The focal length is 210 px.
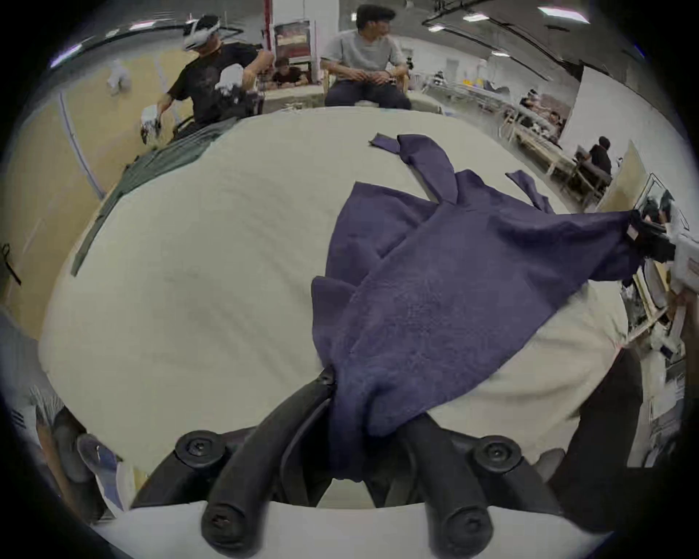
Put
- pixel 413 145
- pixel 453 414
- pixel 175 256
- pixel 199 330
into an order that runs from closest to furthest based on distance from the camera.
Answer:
pixel 453 414
pixel 199 330
pixel 175 256
pixel 413 145

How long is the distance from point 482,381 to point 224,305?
0.945 feet

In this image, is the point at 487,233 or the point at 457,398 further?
the point at 487,233

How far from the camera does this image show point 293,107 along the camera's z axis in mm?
1239

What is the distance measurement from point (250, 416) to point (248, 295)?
13.3 cm

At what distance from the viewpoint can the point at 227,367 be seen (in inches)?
7.03

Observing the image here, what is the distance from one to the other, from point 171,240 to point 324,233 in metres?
0.28

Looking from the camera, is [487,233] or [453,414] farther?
[487,233]

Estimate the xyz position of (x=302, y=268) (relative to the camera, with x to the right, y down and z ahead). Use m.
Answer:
(-0.056, -0.014, 0.243)

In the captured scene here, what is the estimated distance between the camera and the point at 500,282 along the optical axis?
20.8 cm

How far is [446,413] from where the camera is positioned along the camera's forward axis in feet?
0.48

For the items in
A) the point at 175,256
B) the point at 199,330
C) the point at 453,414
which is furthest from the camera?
the point at 175,256

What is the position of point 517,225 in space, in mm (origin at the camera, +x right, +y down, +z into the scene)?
(262, -84, 245)

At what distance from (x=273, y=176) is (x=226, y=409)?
1.281 feet

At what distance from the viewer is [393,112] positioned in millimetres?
705

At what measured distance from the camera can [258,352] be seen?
7.44 inches

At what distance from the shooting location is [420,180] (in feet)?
1.18

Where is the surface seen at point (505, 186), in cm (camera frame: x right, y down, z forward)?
(40.2, -24.0, 39.6)

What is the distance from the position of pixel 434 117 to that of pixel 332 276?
0.99 metres

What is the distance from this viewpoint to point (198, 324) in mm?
200

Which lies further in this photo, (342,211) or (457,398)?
(342,211)

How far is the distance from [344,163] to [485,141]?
700mm

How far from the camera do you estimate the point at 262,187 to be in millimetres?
339
